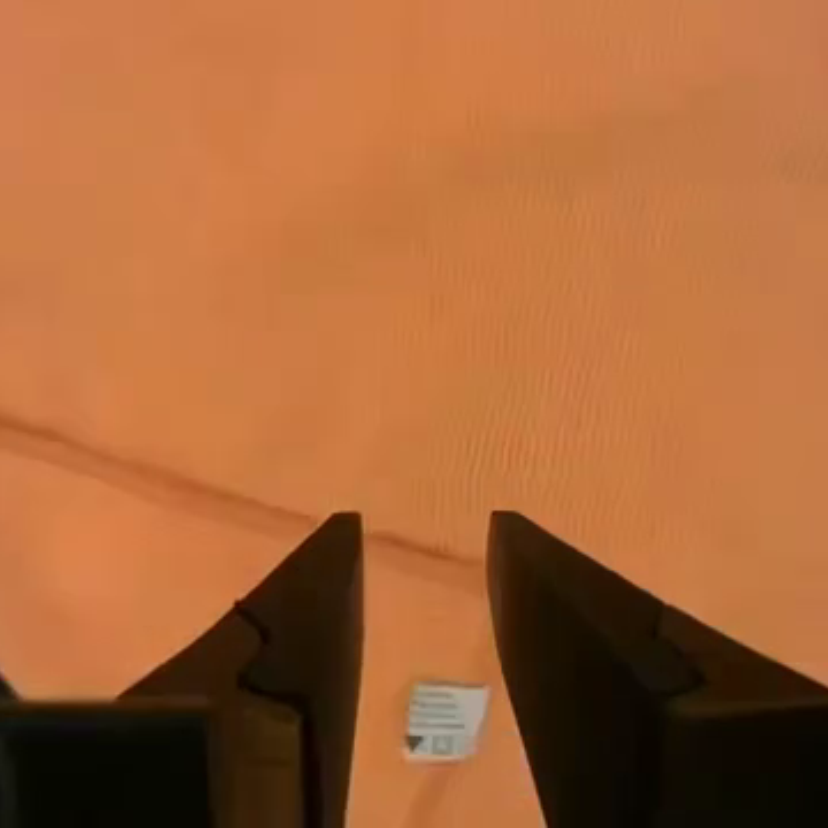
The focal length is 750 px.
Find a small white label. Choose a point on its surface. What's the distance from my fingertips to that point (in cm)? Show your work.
Where the fingertips would meet: at (429, 552), depth ≈ 11.0 cm
Small white label: at (442, 721), depth ≈ 19.7 cm
Forward = object depth - fingertip depth = 19.7 - 11.0 = 8.7 cm
Right of the fingertips ≈ 1.2 cm
Down from the fingertips ≈ 6.0 cm
Distance = sqrt(forward^2 + right^2 + down^2) = sqrt(8.7^2 + 1.2^2 + 6.0^2) = 10.6 cm
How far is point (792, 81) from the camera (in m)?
0.156
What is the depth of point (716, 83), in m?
0.157
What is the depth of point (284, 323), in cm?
17.5
